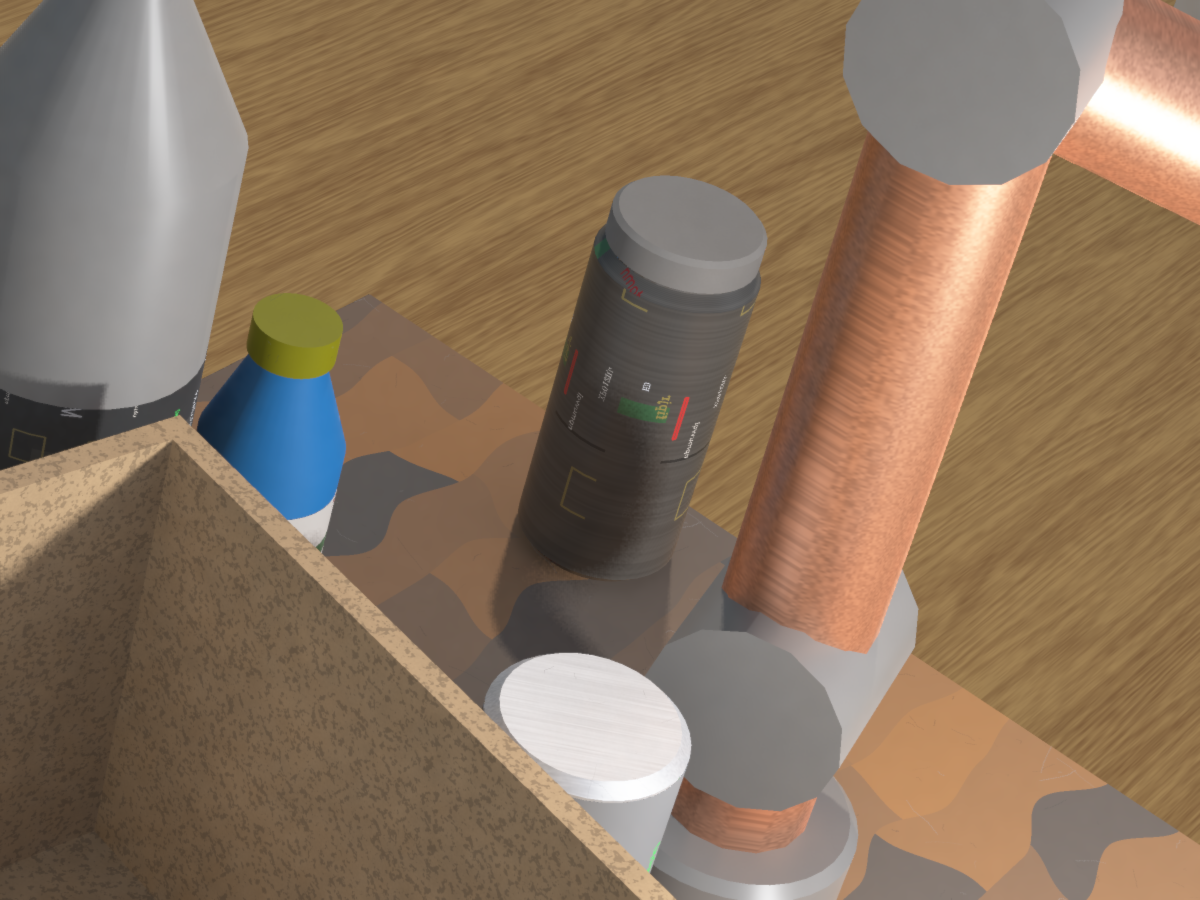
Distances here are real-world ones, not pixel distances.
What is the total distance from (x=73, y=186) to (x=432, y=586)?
12.25 inches

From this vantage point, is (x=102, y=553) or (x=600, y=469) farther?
(x=600, y=469)

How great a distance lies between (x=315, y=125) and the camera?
9.847 feet

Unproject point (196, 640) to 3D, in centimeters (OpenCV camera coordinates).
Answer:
(-12.5, 5.9, 99.0)

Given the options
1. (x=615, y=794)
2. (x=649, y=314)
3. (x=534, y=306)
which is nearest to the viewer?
(x=615, y=794)

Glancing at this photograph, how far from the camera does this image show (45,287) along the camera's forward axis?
0.97 m

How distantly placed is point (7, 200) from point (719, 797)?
0.31m

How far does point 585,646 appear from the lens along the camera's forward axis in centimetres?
120.9

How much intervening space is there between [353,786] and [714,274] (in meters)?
0.29

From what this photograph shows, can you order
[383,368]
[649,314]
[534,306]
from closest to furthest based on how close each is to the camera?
1. [649,314]
2. [383,368]
3. [534,306]

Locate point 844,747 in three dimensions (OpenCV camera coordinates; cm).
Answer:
(7.9, 9.6, 103.5)

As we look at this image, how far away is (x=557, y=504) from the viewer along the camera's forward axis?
4.013 feet

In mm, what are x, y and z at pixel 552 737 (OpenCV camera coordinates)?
(-14, 88, 978)

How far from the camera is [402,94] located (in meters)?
3.08

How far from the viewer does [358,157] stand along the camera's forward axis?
2975mm

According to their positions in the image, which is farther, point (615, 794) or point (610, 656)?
point (610, 656)

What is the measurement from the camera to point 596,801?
96.7cm

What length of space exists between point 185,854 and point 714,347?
28.3 centimetres

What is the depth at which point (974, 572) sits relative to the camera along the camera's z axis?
8.829 feet

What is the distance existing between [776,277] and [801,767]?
196.3 cm

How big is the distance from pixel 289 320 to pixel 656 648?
9.40 inches

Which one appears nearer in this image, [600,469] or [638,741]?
[638,741]

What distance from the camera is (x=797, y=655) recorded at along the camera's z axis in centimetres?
102.1
